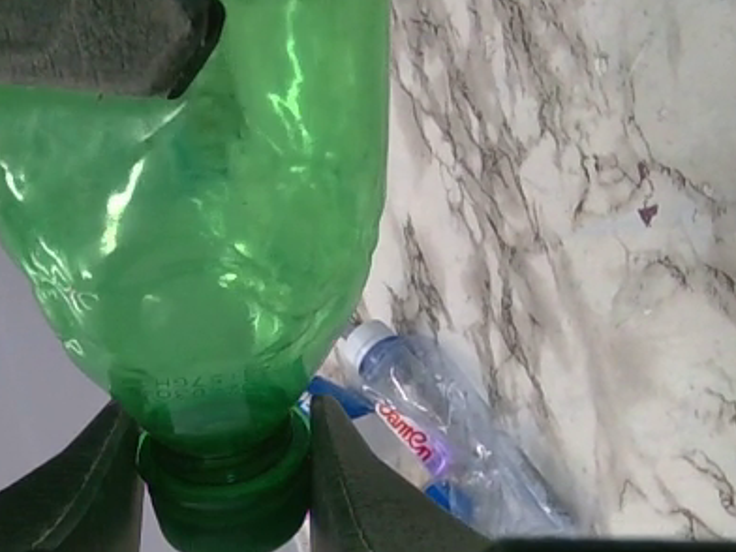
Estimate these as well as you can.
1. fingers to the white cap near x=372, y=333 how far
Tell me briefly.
The white cap near x=372, y=333 lies roughly 30.6 centimeters from the fingertips.
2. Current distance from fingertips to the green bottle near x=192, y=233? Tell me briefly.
Measured at the fingertips, my distance to the green bottle near x=192, y=233 is 6.2 centimeters.
